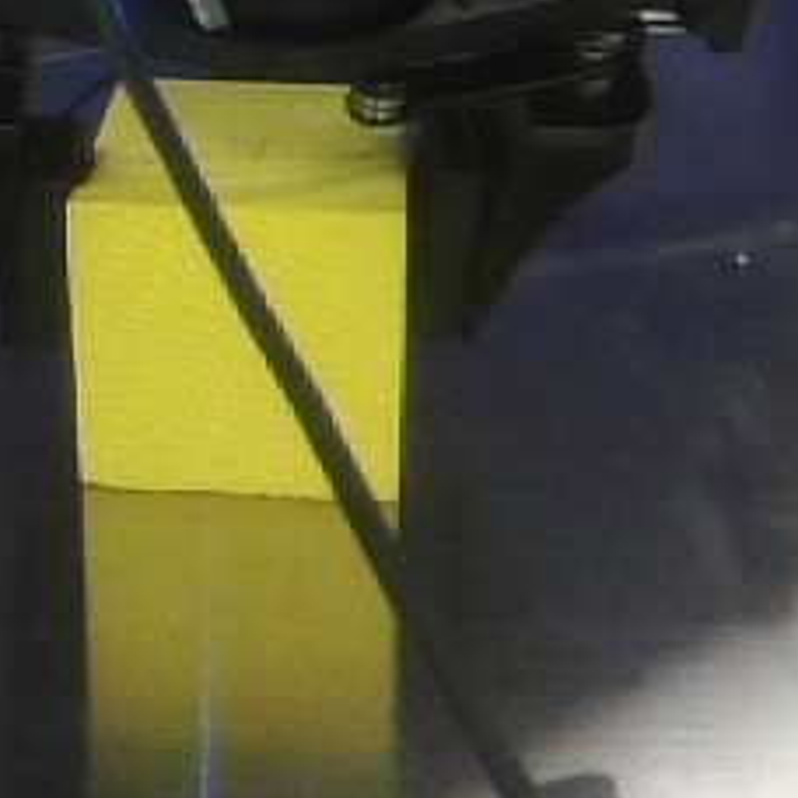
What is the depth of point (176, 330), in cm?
31.1
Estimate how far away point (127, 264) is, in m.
0.31
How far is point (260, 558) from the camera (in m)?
0.33
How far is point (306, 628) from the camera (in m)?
0.33
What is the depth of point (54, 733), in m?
0.35
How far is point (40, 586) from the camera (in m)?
0.35
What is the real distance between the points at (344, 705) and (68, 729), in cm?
5.9
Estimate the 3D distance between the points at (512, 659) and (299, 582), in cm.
5.5
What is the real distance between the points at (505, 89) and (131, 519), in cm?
10.9
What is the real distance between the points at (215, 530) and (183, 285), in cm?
5.1
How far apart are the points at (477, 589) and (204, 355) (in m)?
0.09
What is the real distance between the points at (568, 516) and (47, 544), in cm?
10.7
